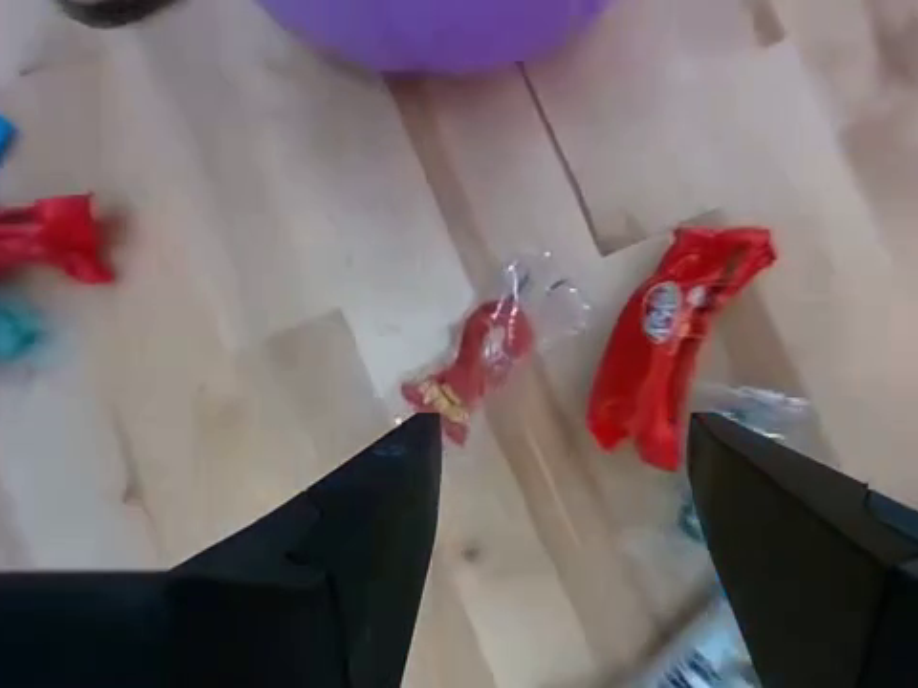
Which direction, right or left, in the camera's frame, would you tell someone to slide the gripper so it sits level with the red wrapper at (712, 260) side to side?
right
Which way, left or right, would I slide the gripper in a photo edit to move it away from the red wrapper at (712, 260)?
left
